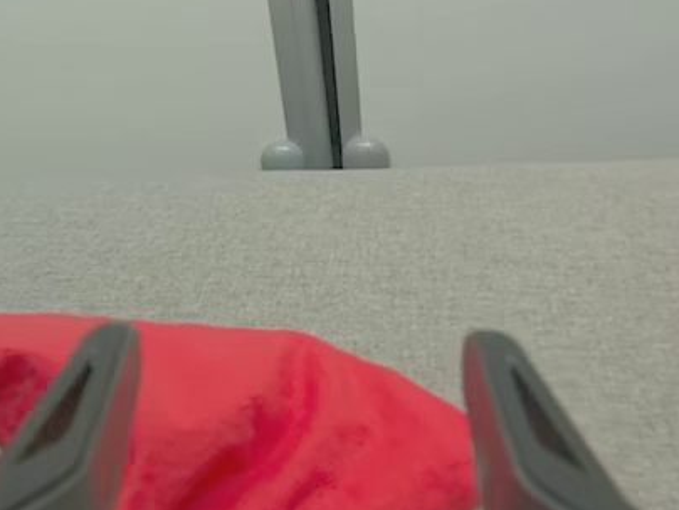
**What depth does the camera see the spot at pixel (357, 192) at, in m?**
0.382

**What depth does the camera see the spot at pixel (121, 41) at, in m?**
0.660

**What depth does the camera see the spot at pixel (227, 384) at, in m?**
0.191

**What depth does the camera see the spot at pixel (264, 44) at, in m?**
0.648

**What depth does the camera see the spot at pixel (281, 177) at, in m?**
0.402

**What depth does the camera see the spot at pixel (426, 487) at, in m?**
0.191

